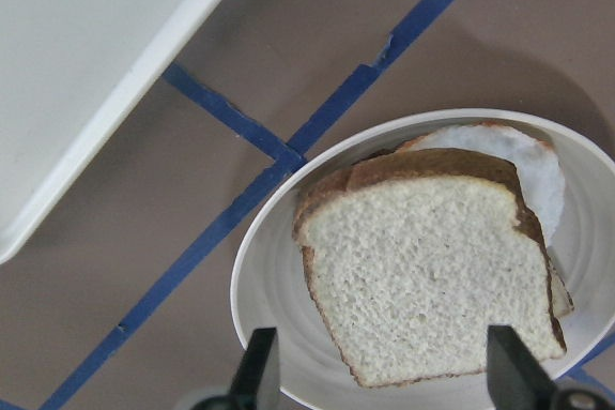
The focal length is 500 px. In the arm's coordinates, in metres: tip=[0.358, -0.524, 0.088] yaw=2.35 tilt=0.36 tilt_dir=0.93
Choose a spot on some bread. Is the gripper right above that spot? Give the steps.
Bread: at (421, 242)
Spot straight below the gripper: (365, 257)
Gap right in the picture ~ 0.022 m
Gap up in the picture ~ 0.008 m
Picture right, in the arm's axes = (cos(yaw), sin(yaw)) = (cos(2.35), sin(2.35)) = (-0.703, 0.711)
Picture up, in the arm's axes = (-sin(yaw), cos(yaw)) = (-0.711, -0.703)
Move = gap right * picture right + gap up * picture up = 0.022 * (-0.703, 0.711) + 0.008 * (-0.711, -0.703) = (-0.021, 0.010) m
Target = tip + move = (0.358, -0.524) + (-0.021, 0.010) = (0.337, -0.514) m
Distance to move = sqrt((-0.021)**2 + 0.010**2) = 0.023 m
Lined up (within 0.02 m)? 0.023 >= 0.02, so no
